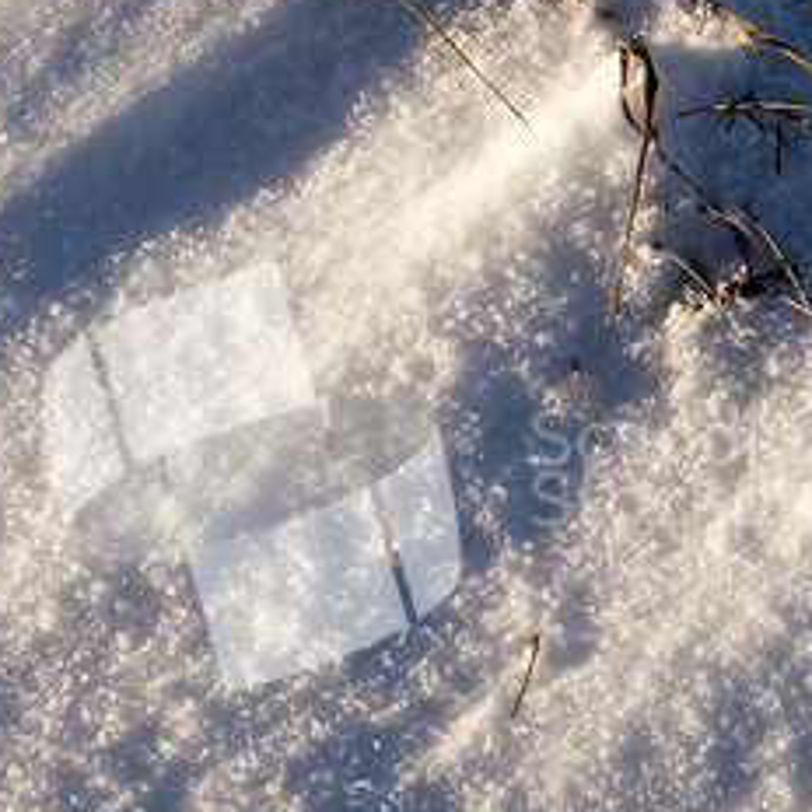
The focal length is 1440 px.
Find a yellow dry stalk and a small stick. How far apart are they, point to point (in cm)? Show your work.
Yellow dry stalk: at (806, 64), depth ≈ 46.9 cm
Small stick: at (645, 145), depth ≈ 46.0 cm
Gap in the image plane ≈ 6.0 cm
Depth gap = 46.9 - 46.0 = 0.9 cm
Total distance = √(gap in the image plane² + depth gap²) = √(6.0² + 0.9²) = 6.1 cm
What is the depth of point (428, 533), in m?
0.467
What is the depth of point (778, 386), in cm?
47.4
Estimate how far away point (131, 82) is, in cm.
48.3
